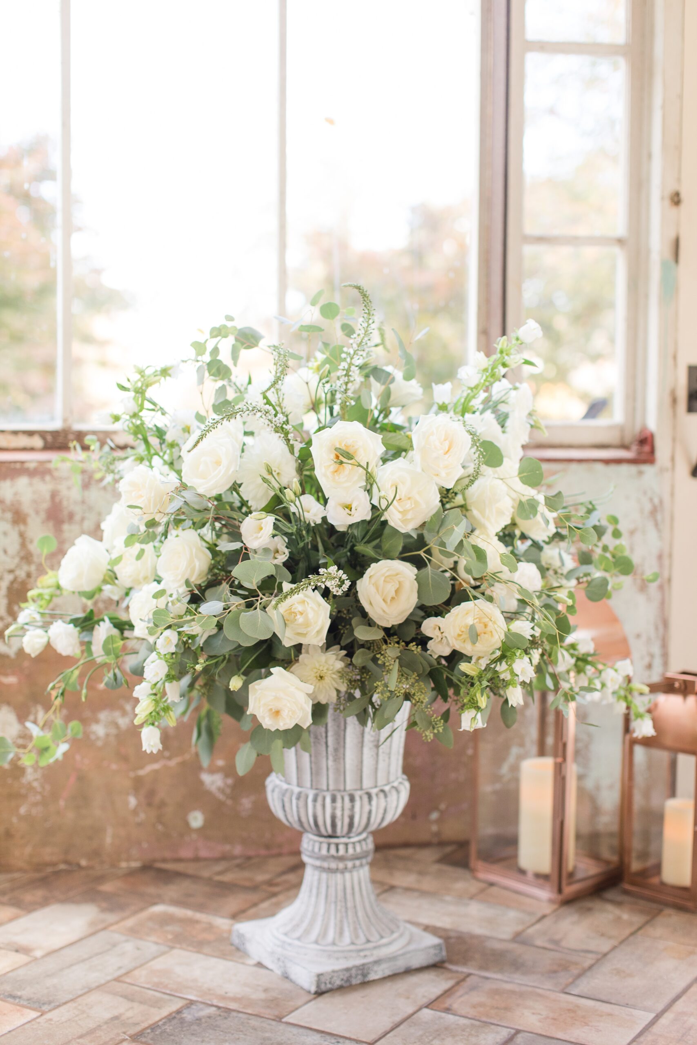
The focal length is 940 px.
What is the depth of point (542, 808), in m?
1.879
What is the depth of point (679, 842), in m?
1.837
